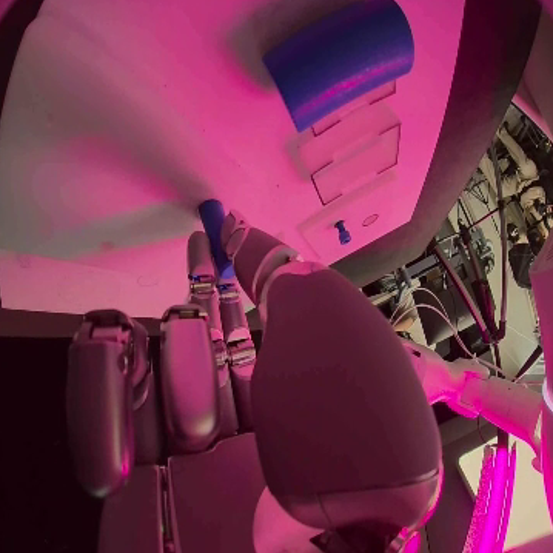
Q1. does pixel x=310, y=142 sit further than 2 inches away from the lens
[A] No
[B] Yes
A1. [B]

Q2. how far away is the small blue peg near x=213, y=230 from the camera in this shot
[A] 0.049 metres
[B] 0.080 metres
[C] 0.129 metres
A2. [C]

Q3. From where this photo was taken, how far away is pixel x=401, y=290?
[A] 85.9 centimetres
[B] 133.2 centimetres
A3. [B]

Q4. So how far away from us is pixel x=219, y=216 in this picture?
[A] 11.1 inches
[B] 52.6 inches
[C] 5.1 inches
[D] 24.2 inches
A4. [C]

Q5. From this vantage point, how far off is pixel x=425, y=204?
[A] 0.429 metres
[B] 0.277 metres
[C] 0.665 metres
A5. [B]

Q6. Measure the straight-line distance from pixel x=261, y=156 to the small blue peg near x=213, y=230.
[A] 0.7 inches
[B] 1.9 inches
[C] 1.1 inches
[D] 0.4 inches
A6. [B]

